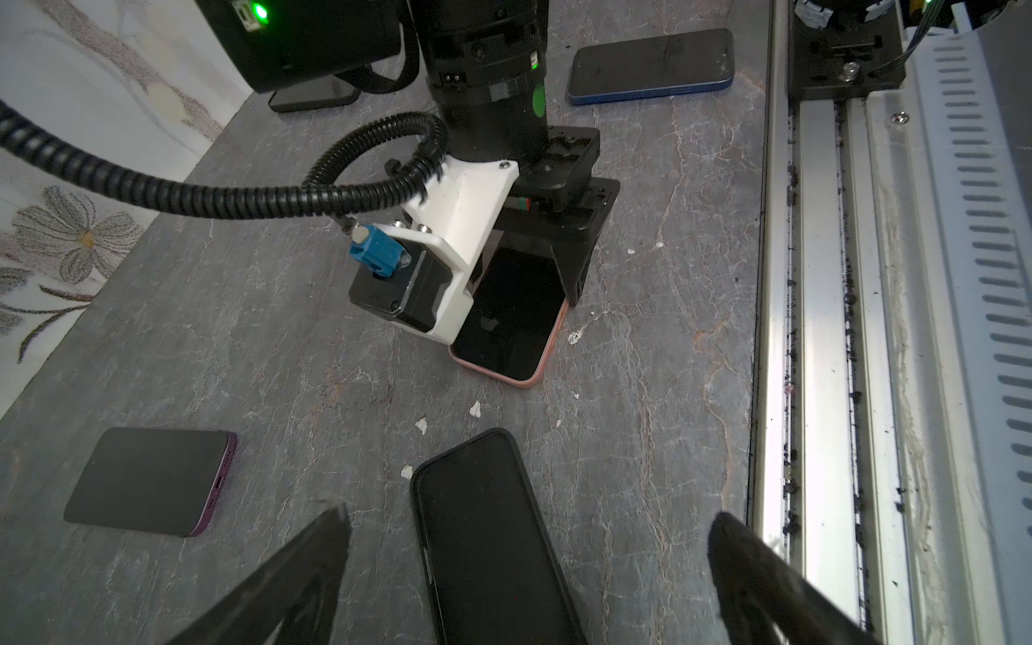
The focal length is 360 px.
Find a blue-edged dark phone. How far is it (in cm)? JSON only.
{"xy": [651, 67], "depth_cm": 33.9}
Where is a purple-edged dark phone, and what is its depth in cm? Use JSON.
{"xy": [151, 480], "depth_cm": 28.8}
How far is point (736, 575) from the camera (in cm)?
8.0
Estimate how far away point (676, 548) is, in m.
0.190
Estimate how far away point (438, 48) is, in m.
0.154
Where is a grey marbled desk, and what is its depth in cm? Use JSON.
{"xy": [280, 312], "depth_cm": 34.1}
